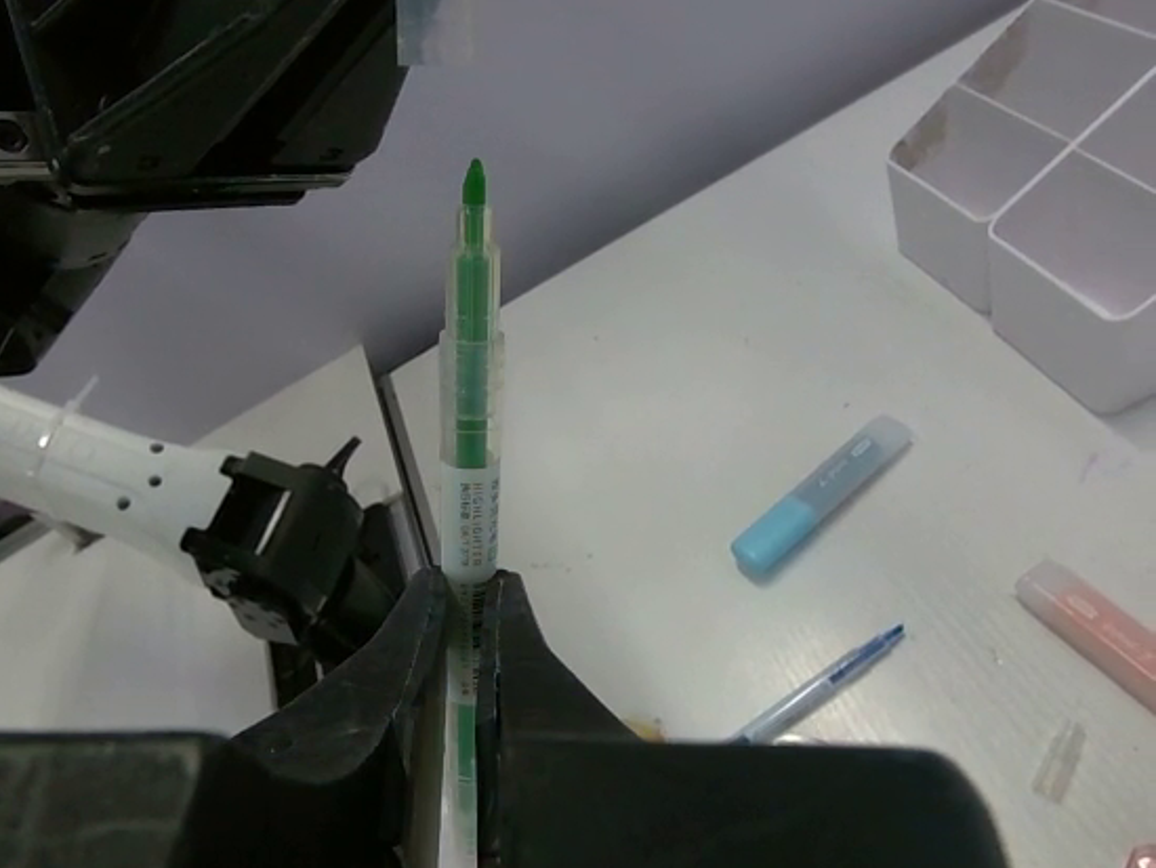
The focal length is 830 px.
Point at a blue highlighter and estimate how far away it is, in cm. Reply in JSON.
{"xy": [766, 545], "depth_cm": 43.6}
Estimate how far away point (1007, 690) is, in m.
0.362
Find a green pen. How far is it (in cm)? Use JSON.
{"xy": [471, 341], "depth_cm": 12.3}
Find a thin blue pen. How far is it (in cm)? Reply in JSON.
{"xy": [812, 694], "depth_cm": 39.3}
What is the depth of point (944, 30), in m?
0.680
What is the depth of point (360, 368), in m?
0.713
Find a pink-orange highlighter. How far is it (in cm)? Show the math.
Pixel: (1075, 610)
Endpoints: (1081, 652), (1117, 608)
Apparent size = sqrt((1117 - 1081)**2 + (652 - 608)**2) = 57 px
Physical size ~ 2.4 cm
Distance = focal length * physical size / apparent size = 830 * 2.4 / 57 = 34.9 cm
